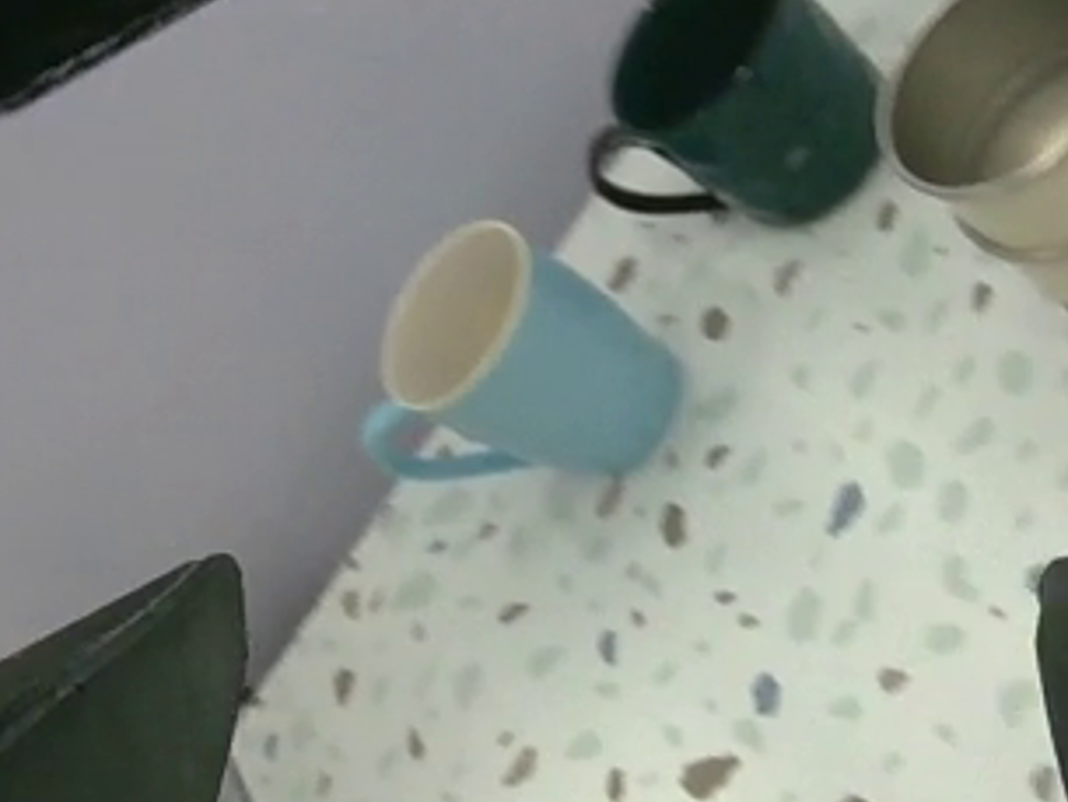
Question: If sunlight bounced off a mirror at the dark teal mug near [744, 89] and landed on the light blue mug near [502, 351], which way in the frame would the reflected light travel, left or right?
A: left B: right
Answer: A

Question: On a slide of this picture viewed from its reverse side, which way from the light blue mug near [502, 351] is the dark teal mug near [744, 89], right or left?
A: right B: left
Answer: B

